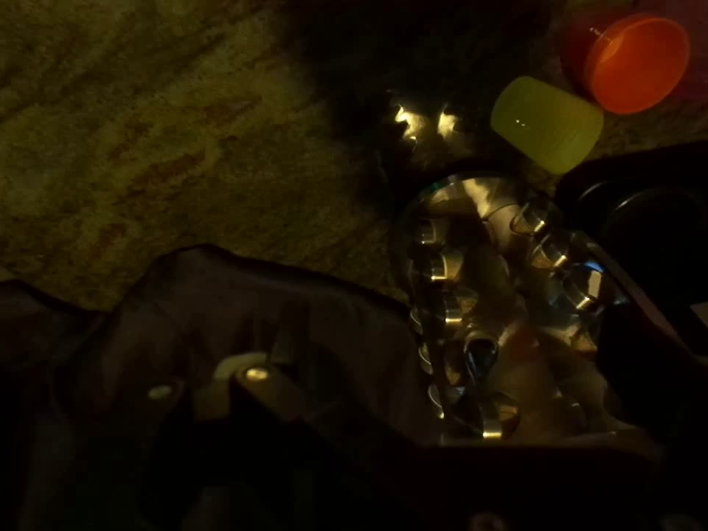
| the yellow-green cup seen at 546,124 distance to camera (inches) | 20 |
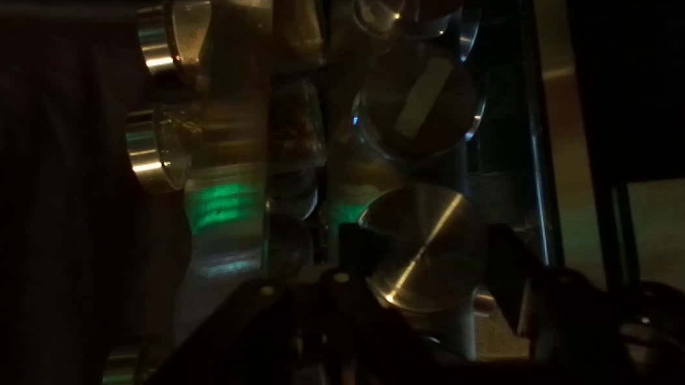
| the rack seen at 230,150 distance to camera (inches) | 8 |
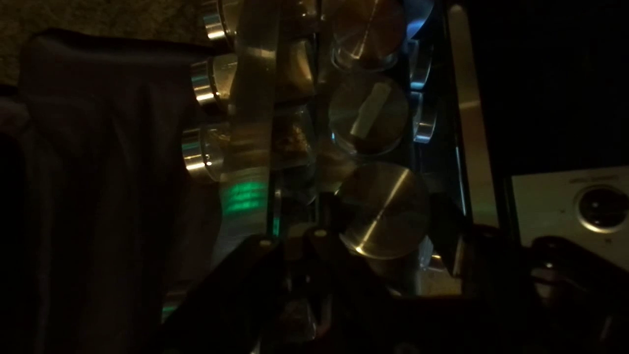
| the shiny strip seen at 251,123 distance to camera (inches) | 9 |
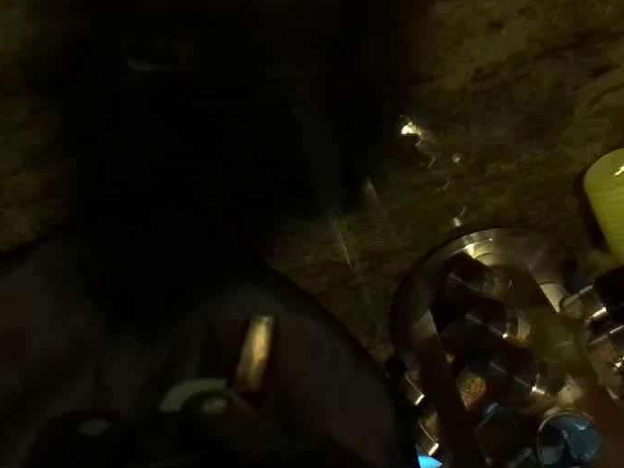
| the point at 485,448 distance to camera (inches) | 20 |
